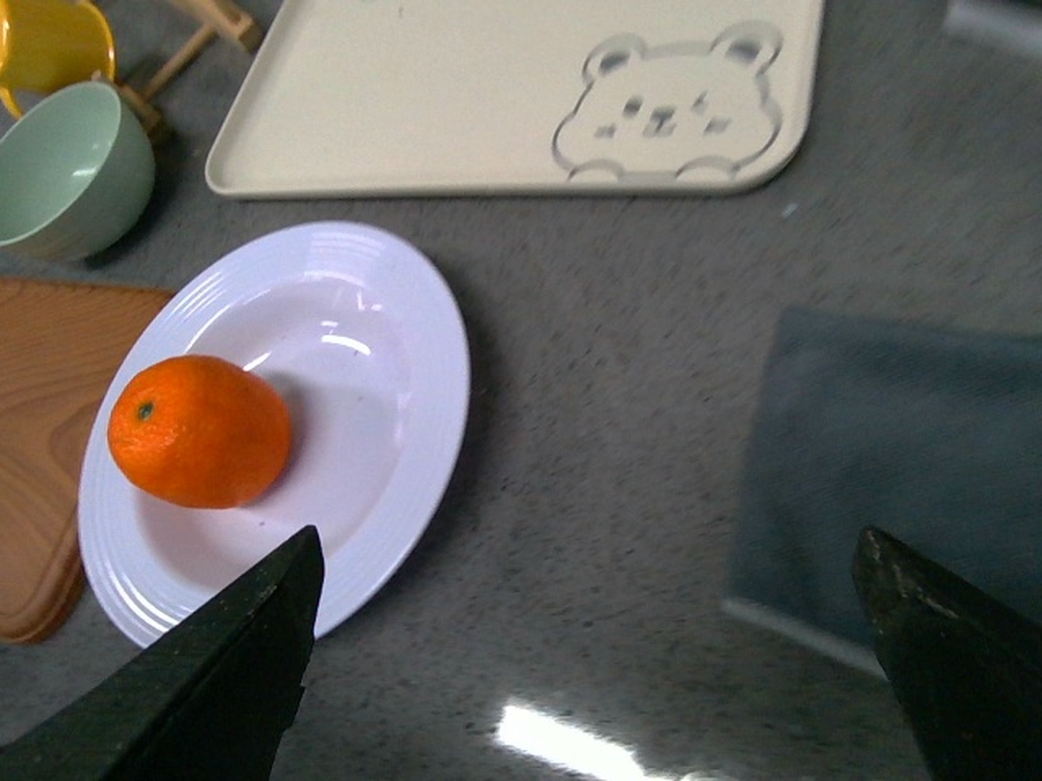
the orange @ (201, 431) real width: 7.7 centimeters
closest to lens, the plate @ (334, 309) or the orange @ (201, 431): the orange
